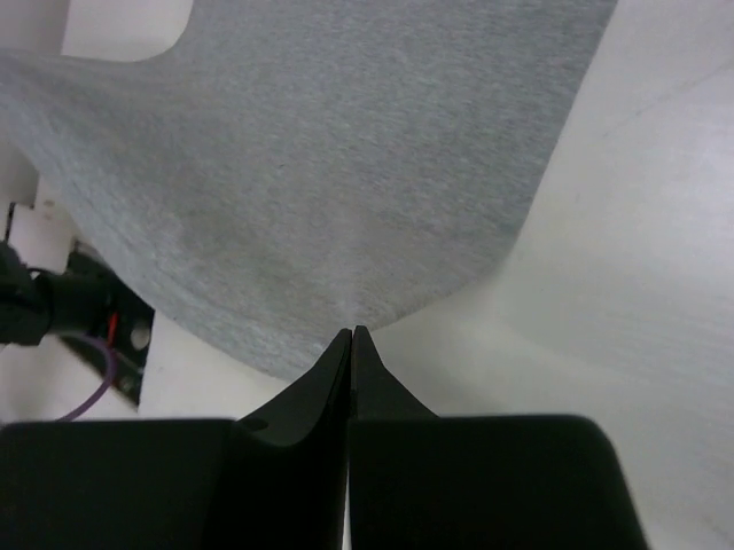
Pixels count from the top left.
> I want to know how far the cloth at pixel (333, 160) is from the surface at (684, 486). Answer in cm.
Somewhere around 27.1 cm.
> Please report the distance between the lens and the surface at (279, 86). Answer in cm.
The camera is 35.1 cm from the surface at (279, 86).
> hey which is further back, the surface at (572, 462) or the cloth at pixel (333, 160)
I'd go with the cloth at pixel (333, 160).
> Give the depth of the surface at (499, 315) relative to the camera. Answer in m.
0.251 m, roughly.
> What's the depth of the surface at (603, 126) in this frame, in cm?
The surface at (603, 126) sits about 22.4 cm away.
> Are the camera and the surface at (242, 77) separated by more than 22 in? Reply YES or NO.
NO.
